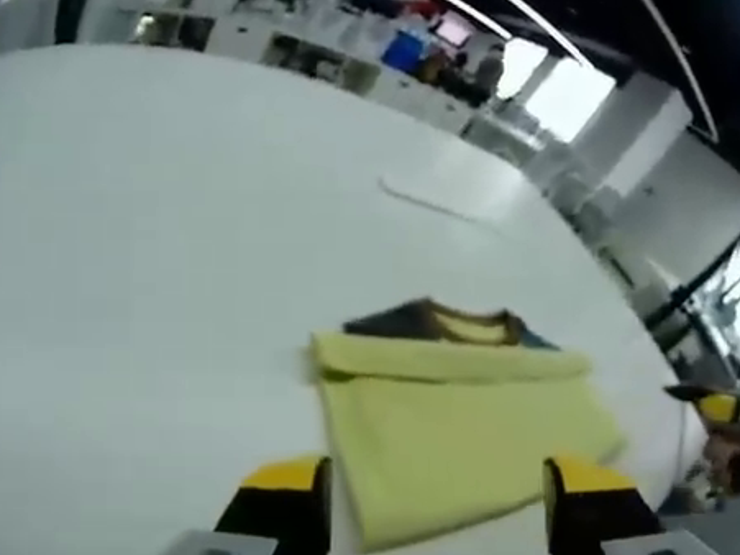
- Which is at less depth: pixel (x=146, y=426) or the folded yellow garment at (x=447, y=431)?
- Pixel (x=146, y=426).
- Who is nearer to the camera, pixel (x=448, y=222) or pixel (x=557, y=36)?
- Pixel (x=448, y=222).
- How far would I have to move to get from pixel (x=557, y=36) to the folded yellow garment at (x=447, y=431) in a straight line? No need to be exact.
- 6316 mm.
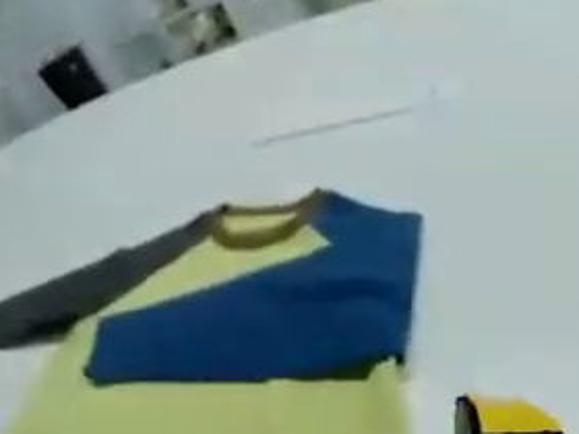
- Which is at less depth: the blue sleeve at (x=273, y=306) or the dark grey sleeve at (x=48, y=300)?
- The blue sleeve.
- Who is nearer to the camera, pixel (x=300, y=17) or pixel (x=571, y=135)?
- Pixel (x=571, y=135).
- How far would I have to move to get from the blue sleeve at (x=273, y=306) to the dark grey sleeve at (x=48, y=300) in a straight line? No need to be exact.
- 327 mm.
